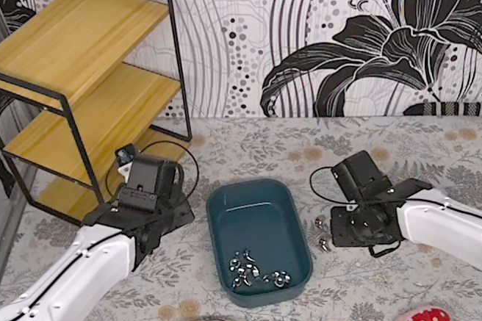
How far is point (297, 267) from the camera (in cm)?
98.8
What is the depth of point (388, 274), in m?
0.985
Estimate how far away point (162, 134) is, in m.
1.194
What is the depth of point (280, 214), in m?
1.061
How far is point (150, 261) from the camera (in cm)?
100.8
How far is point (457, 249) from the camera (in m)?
0.620
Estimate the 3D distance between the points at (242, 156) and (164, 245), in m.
0.267
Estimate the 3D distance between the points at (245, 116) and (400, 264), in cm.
50.5
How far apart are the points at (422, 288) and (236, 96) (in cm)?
58.1
